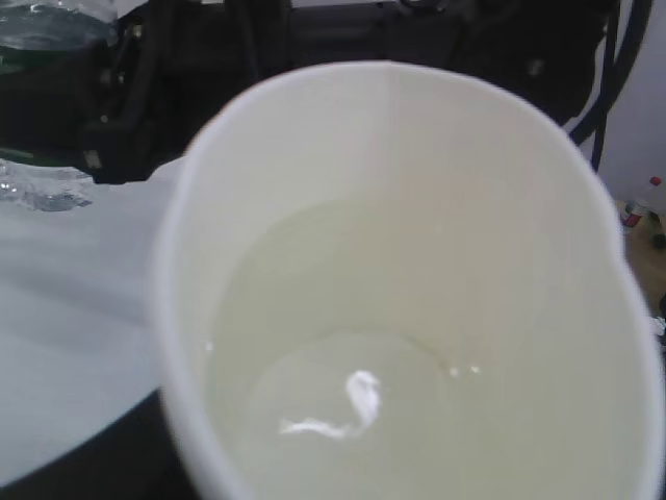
Input: What's the camera depth reading for the surface at [116, 227], in centimeters? Number only.
Output: 29.6
Input: Is the distance from the camera to the surface at [651, 273] smaller than the distance from the camera to the surface at [131, 323]? Reply YES or NO.
Output: NO
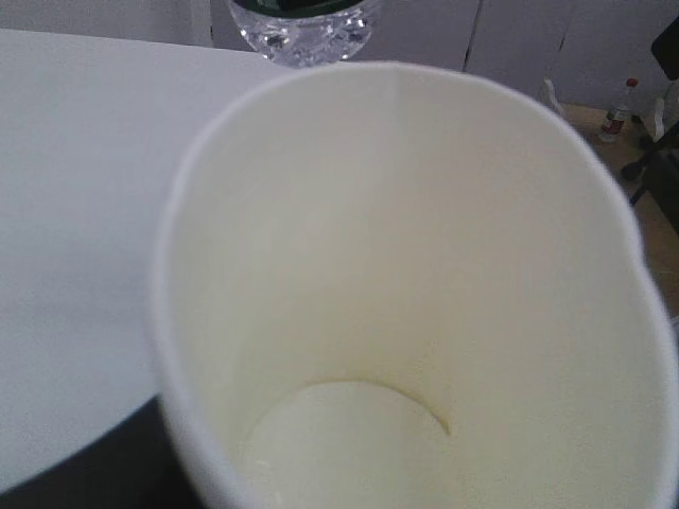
Input: What's the camera depth reading for the surface at [671, 55], in centimeters? Number only.
Output: 149.9
Input: Is the distance from the camera to the surface at [51, 260] smaller than the distance from the camera to the surface at [534, 53]? Reply YES or NO.
Output: YES
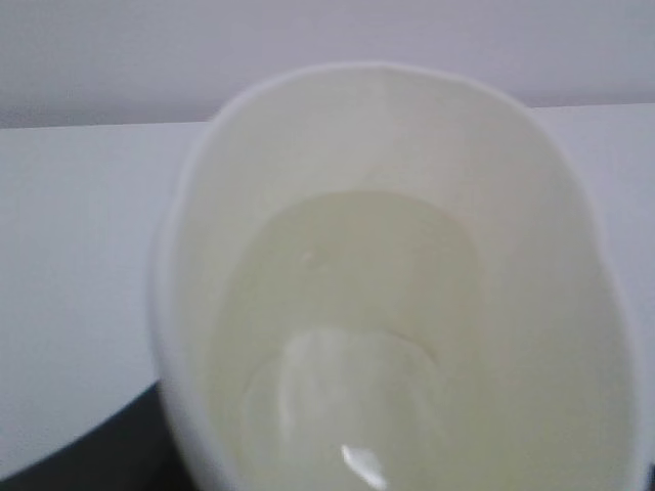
Input: What's the camera depth reading for the surface at [22, 362], in centimeters? Number only.
Output: 20.7
Input: Is the distance from the camera to the surface at [148, 183] smaller than the distance from the camera to the surface at [102, 328]? Reply YES or NO.
Output: NO
